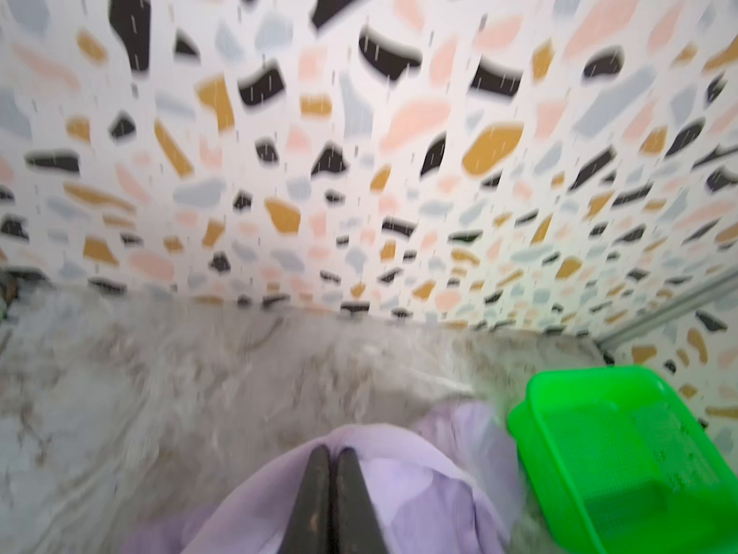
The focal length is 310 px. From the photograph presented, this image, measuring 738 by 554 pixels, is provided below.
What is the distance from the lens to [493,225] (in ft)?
1.548

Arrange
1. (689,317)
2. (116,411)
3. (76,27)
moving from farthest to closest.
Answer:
(689,317) → (116,411) → (76,27)

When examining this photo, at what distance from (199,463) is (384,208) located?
378 mm

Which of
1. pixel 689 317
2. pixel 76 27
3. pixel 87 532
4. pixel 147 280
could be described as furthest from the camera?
pixel 689 317

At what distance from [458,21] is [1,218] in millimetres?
513

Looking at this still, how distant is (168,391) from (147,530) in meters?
0.142

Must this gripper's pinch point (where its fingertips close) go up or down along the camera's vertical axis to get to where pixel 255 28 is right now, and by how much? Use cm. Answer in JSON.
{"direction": "up", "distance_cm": 23.7}

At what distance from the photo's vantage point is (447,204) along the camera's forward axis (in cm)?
42.5

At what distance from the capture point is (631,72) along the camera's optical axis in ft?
1.102

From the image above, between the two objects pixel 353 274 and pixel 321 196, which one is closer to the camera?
pixel 321 196

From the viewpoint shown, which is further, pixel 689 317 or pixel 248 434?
pixel 689 317

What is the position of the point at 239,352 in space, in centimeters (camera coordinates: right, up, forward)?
(-19.7, -10.8, 44.8)

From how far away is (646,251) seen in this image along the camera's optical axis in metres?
0.581

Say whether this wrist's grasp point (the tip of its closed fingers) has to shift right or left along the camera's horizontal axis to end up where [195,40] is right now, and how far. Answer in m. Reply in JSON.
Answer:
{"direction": "left", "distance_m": 0.128}

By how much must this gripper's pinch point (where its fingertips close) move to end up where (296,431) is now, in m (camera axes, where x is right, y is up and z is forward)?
(-0.093, -0.149, 0.329)

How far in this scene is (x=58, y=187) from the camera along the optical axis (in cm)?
30.4

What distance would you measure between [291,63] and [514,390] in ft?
2.041

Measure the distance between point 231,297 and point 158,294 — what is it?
0.107 meters

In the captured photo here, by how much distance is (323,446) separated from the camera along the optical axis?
9.0cm

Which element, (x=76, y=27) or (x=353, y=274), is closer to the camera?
(x=76, y=27)

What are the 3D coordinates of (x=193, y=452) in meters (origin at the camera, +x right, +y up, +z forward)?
(-0.220, -0.204, 0.357)

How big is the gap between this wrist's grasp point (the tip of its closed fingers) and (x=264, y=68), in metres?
0.293

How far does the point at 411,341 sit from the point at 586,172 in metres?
0.346

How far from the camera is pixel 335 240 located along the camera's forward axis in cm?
44.2

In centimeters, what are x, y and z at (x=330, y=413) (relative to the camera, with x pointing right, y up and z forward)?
(-5.9, -19.1, 45.4)

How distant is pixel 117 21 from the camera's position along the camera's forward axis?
0.724 ft

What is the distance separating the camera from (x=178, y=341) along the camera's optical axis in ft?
1.382
